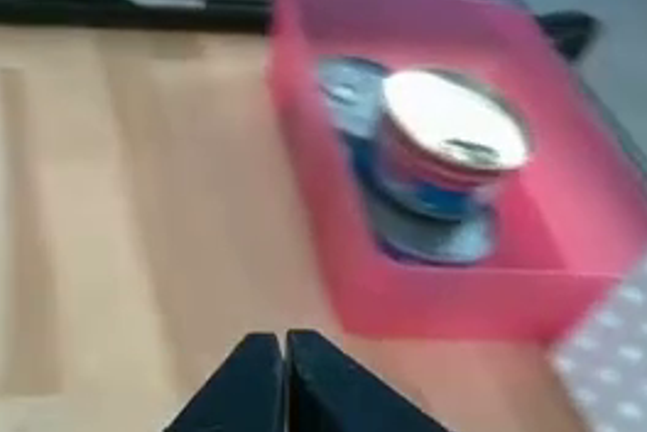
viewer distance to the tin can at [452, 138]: 424 millimetres
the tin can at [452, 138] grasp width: 82 millimetres
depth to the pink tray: 493 millimetres
